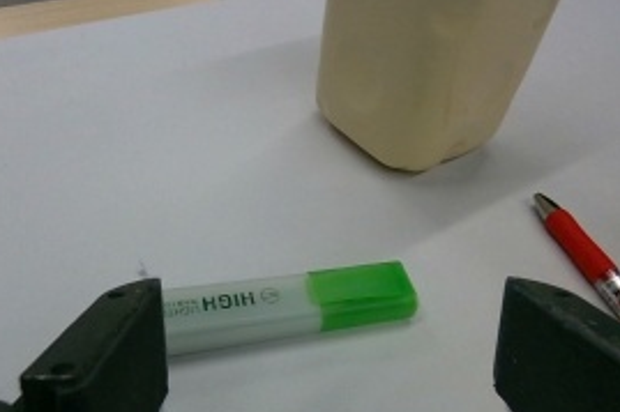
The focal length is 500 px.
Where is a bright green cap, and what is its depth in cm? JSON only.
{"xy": [363, 295], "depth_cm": 19.1}
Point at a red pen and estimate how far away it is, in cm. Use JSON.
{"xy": [614, 286], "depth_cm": 21.0}
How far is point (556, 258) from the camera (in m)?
0.232
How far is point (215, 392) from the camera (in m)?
0.175
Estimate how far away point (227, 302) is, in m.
0.183
